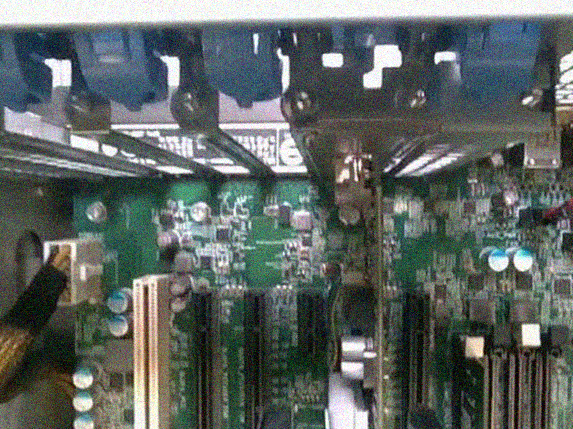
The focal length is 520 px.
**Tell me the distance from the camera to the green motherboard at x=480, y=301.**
19.6 cm

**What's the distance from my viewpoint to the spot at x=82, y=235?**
21.0 cm

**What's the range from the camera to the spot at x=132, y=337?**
20.6 cm

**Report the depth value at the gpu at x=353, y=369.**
14.1 cm

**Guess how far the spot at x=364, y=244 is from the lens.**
20.2 cm

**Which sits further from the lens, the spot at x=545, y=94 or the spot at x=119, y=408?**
The spot at x=119, y=408

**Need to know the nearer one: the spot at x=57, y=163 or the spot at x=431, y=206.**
The spot at x=57, y=163

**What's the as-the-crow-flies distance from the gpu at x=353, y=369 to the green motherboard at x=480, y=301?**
7.9 cm

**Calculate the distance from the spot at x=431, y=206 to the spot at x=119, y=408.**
14.8 cm

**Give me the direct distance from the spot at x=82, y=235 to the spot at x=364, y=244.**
11.2 cm

